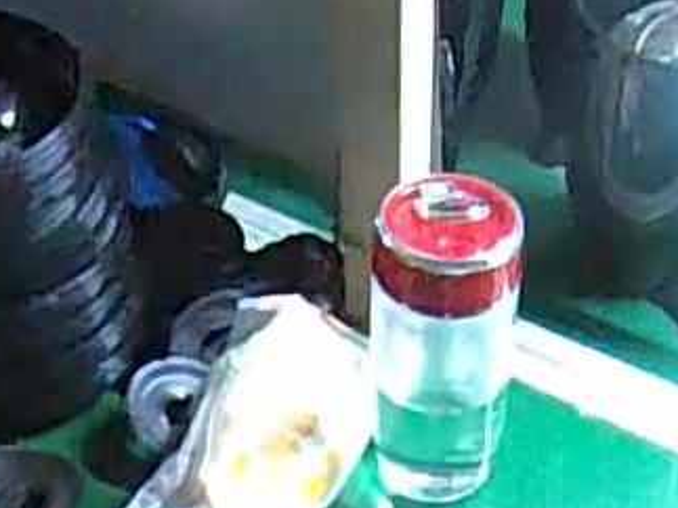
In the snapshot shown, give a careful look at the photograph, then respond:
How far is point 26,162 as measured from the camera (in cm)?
60.2

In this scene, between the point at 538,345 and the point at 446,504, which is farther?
the point at 538,345

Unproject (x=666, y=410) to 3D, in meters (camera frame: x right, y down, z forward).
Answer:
(0.189, 0.090, 0.725)

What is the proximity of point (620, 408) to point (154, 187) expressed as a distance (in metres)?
0.317

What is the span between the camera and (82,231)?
0.674m

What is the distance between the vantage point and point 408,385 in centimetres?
65.6

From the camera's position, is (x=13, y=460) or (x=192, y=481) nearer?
(x=192, y=481)

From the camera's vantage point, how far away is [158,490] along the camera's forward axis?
2.005 feet

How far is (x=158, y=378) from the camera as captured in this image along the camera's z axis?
2.328 ft

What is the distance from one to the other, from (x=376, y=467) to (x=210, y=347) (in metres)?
0.116

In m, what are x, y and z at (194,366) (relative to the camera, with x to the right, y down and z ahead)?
(-0.079, 0.062, 0.713)

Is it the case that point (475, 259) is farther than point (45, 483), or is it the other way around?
point (45, 483)

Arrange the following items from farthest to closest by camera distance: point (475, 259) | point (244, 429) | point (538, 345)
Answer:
point (538, 345), point (244, 429), point (475, 259)

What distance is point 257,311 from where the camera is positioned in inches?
27.61

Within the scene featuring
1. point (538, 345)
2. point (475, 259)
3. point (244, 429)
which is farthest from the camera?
point (538, 345)

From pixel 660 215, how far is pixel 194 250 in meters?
0.296

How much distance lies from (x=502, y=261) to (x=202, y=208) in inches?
11.99

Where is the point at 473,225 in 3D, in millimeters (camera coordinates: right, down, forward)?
(61, -13, 576)

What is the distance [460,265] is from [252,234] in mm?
282

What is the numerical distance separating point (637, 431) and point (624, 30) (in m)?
0.235

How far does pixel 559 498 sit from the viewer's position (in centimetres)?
66.1

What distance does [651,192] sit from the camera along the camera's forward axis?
2.550ft

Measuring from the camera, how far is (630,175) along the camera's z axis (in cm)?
77.8
